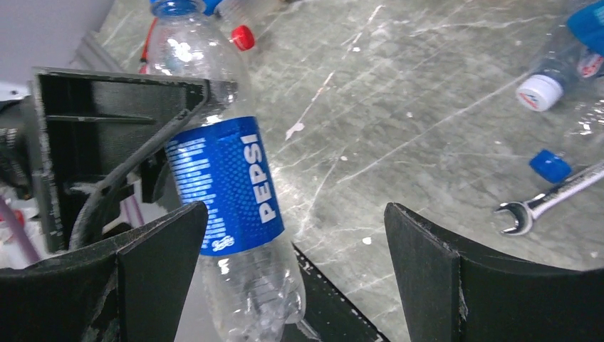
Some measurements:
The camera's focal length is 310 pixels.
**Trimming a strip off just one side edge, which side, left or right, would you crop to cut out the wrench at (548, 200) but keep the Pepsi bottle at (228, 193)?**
Right.

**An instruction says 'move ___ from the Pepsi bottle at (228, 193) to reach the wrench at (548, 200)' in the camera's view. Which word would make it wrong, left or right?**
Left.

